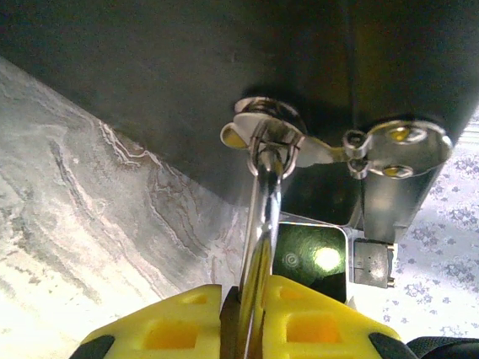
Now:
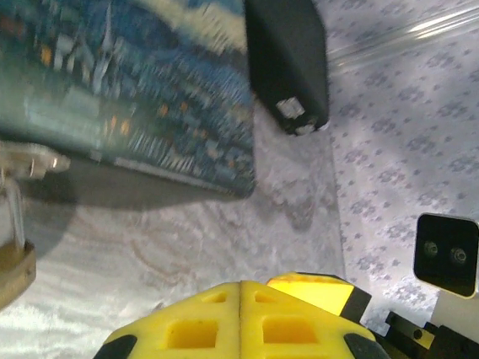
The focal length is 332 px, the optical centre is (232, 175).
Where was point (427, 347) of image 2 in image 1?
out of view
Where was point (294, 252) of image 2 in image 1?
hidden
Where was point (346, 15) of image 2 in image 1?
hidden
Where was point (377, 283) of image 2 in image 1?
hidden
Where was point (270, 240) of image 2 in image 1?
hidden
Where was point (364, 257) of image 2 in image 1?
hidden
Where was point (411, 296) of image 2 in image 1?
out of view
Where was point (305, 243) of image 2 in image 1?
hidden
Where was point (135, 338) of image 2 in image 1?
on the gripper
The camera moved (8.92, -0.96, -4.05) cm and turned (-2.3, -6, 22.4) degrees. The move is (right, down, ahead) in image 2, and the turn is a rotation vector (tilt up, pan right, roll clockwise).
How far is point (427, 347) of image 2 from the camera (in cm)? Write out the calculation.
Match in image 1: out of view, so can't triangulate
Depth ≈ 18.2 cm
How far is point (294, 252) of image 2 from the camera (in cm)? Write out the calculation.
Match in image 1: hidden, so can't triangulate
Depth ≈ 43.2 cm
